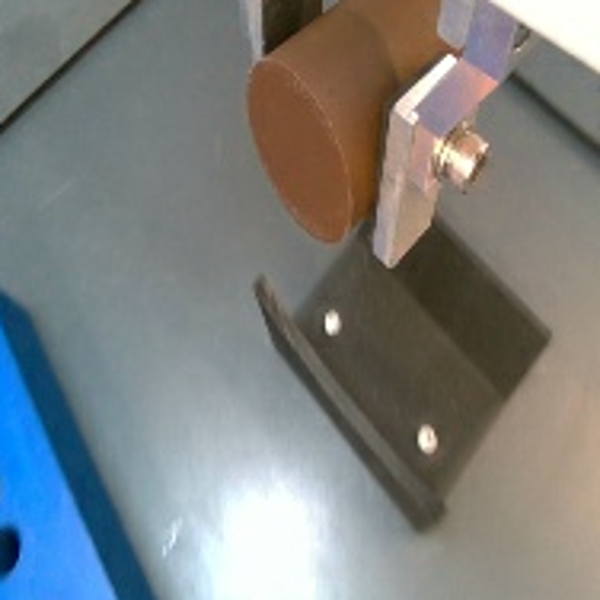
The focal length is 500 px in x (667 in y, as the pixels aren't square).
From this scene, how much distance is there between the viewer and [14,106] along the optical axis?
38.4cm

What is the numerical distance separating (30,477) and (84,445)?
49 mm

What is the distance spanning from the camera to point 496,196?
333 mm

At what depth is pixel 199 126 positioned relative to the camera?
1.223 ft

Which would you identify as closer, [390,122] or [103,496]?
[390,122]

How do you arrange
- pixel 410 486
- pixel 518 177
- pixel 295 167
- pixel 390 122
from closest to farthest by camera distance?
1. pixel 390 122
2. pixel 295 167
3. pixel 410 486
4. pixel 518 177

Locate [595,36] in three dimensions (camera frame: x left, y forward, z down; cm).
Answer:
(-3.9, 6.4, -2.6)

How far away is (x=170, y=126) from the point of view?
37.5cm

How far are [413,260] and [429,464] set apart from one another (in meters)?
0.091

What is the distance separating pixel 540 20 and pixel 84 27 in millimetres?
409

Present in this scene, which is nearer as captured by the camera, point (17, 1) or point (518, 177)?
point (518, 177)

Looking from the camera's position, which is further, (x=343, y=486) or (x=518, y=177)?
(x=518, y=177)

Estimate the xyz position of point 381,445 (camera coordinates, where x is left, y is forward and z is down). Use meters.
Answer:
(-0.039, 0.238, 0.051)

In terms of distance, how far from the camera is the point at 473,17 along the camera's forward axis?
3.78 inches

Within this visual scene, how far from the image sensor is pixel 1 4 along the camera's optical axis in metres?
0.366

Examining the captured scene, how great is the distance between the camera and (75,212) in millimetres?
362

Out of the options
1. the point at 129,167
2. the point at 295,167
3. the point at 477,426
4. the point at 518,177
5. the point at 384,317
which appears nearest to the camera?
the point at 295,167

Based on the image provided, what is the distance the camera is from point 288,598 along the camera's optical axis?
278 mm

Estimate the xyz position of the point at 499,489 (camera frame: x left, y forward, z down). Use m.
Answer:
(-0.113, 0.282, 0.080)

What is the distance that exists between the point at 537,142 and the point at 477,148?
0.888 ft

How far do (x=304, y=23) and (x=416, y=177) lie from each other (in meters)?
0.054

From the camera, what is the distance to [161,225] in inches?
13.85

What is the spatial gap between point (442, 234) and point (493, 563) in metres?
0.139
